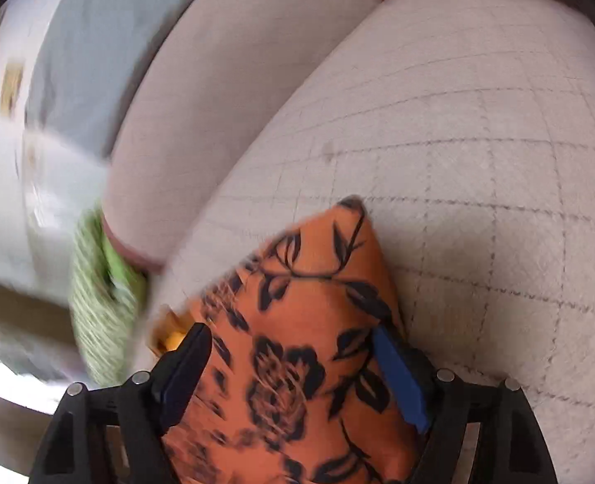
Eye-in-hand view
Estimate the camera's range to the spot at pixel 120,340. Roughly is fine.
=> 484 mm.
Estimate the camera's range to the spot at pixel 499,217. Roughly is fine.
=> 86 mm.
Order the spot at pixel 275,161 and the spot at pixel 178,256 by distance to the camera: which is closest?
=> The spot at pixel 275,161.
